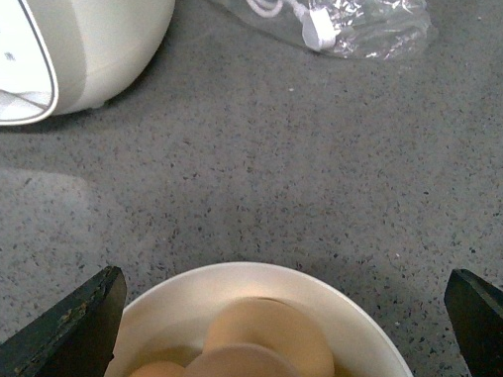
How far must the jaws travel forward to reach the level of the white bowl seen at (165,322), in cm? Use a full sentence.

The remaining forward travel before the fingers are even with the white bowl is 3 centimetres.

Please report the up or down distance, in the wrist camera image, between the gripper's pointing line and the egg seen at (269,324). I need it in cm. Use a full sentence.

In the gripper frame, the vertical correction needed to align with the egg seen at (269,324) is 4 centimetres down.

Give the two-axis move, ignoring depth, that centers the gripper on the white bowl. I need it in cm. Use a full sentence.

The alignment correction needed for the white bowl in the end effector's frame is 4 centimetres to the left and 5 centimetres down.

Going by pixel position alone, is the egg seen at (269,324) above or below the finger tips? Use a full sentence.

In the photo, the egg seen at (269,324) is below the finger tips.

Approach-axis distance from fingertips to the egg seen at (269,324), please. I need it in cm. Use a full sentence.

The remaining forward travel before the fingers are even with the egg seen at (269,324) is 2 centimetres.

